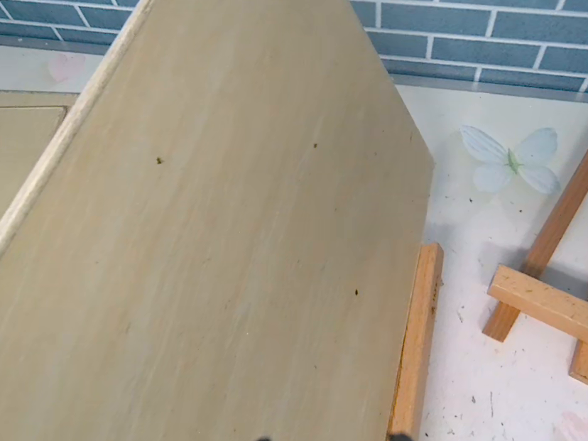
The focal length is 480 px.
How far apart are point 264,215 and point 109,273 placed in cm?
9.2

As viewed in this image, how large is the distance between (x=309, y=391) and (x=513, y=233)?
300mm

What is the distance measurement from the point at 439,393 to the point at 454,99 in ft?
1.034

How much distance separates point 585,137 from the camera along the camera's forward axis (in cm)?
51.9

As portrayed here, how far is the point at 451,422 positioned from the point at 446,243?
15.8cm

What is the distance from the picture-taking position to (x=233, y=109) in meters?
0.233

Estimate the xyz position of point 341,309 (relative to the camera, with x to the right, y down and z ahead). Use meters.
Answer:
(0.033, 0.054, 0.322)

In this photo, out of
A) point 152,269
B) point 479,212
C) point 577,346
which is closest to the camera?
point 152,269

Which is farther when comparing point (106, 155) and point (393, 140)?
point (393, 140)

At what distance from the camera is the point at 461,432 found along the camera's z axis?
413mm

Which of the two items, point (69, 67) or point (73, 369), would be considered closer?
point (73, 369)

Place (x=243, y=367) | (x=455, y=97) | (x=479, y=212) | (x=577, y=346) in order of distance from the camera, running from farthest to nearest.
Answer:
(x=455, y=97)
(x=479, y=212)
(x=577, y=346)
(x=243, y=367)

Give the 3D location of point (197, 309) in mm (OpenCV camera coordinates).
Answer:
(-42, 36, 217)

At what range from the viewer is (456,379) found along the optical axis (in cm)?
43.1

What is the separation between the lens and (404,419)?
1.217ft

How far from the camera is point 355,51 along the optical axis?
327 millimetres

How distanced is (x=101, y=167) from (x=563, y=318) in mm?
383

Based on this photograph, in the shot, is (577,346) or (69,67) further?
(69,67)

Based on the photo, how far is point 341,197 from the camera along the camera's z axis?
1.047 ft

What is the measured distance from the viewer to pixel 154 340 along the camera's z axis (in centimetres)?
19.8

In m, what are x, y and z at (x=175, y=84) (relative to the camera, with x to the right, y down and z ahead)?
(-0.050, -0.054, 0.204)

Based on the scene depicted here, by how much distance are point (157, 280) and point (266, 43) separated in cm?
12.9

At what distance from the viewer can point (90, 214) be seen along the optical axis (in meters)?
0.175
